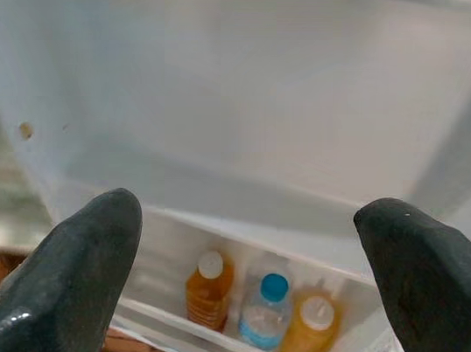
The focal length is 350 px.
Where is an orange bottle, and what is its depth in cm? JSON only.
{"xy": [207, 286], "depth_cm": 45.7}
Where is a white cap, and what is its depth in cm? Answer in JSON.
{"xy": [209, 264], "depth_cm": 44.7}
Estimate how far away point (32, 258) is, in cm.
6.5
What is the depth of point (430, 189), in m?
0.254
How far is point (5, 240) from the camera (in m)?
0.712
